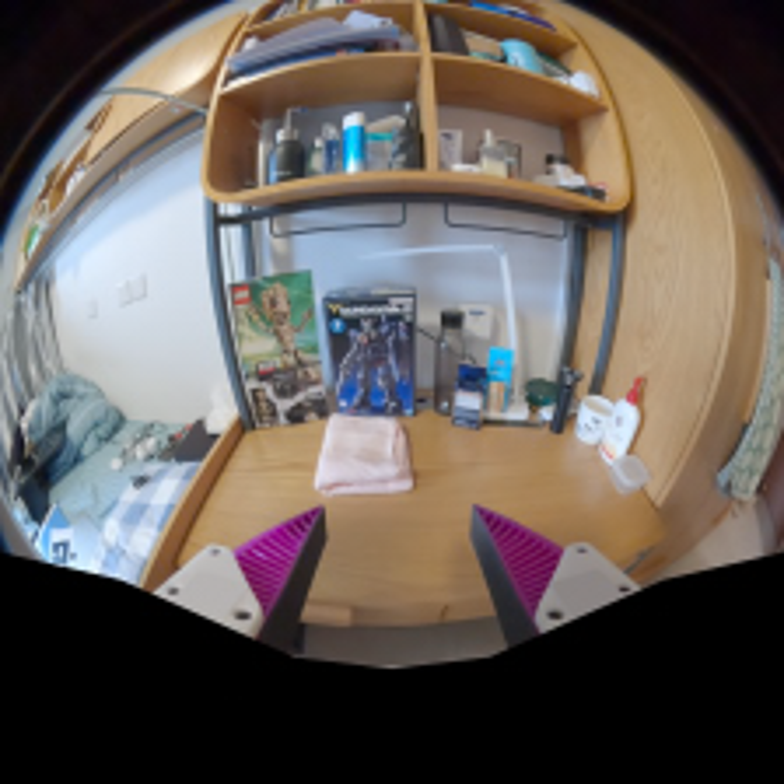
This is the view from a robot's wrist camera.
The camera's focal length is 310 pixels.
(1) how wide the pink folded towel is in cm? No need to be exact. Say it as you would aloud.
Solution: Seventeen centimetres
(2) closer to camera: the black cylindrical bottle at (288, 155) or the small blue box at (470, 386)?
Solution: The black cylindrical bottle
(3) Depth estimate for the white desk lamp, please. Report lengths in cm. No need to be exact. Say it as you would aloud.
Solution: Seventy-three centimetres
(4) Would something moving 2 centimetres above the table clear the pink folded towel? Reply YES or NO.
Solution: NO
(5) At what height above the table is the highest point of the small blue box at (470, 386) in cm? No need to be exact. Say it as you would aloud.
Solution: Fourteen centimetres
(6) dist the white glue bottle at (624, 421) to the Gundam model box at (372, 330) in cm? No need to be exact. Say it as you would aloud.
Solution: Fifty-eight centimetres
